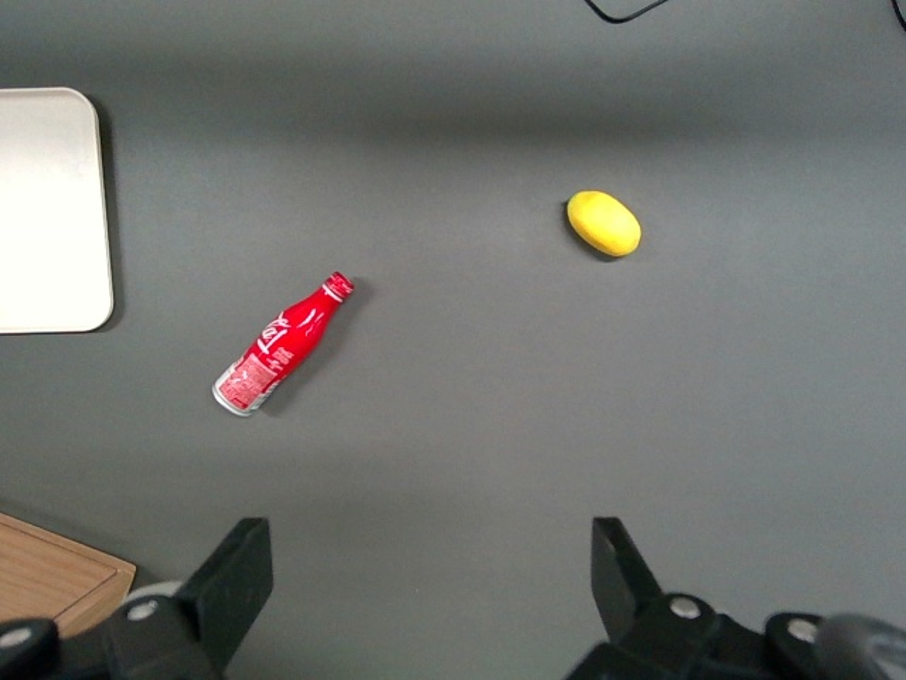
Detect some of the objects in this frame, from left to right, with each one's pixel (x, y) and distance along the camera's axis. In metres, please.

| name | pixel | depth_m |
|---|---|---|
| red bottle | [297, 330] | 0.543 |
| yellow lemon | [600, 220] | 0.537 |

